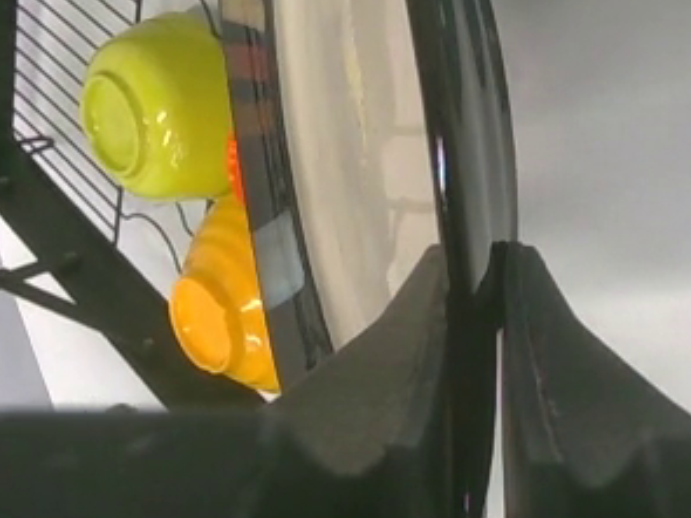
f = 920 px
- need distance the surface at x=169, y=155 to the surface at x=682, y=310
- about 28 cm
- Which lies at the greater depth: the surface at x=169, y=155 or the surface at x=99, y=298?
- the surface at x=99, y=298
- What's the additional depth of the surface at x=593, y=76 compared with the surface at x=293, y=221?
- about 9 cm
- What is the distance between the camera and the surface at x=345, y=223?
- about 25 cm
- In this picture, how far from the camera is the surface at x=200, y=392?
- about 59 cm
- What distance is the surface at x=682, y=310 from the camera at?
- about 38 cm
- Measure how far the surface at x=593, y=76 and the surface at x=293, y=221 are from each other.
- about 16 cm
